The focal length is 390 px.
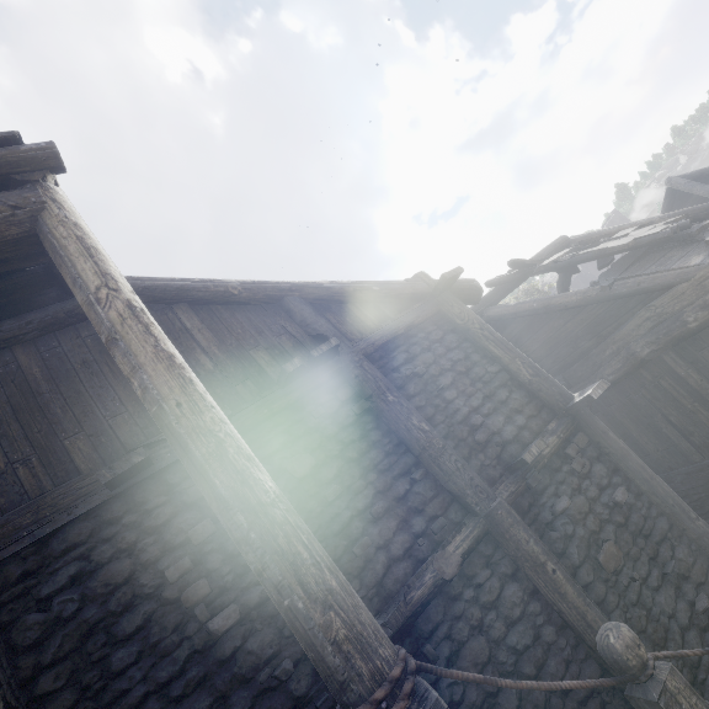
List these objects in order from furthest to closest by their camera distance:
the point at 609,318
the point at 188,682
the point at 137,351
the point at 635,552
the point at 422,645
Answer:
the point at 609,318 → the point at 635,552 → the point at 422,645 → the point at 188,682 → the point at 137,351

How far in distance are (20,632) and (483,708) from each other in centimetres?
454

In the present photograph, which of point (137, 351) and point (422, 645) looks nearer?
point (137, 351)

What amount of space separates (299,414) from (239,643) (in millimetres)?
2554

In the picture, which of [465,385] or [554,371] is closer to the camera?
[465,385]

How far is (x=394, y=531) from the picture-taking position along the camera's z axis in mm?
4912

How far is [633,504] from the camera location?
232 inches

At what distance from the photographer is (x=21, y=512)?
409 centimetres

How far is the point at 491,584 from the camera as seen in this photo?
4.81 m

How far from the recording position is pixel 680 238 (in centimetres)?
847

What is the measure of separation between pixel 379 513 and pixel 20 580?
3.71 meters

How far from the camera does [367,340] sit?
631 cm

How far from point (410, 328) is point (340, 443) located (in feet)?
7.95

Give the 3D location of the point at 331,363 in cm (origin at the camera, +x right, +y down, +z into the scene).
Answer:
(-34, 13, 590)

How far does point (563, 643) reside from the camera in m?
4.66

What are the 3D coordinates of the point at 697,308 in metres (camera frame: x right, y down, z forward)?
(6.12, -0.83, 7.07)

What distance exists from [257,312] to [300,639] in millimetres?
4700

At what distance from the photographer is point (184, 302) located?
597 centimetres

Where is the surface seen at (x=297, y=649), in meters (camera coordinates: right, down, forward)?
(-0.58, 2.98, 4.10)

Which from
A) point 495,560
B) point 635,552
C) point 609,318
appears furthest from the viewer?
point 609,318

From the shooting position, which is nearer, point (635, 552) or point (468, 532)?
point (468, 532)

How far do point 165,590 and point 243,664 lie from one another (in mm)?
1051

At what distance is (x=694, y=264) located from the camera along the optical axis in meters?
7.09
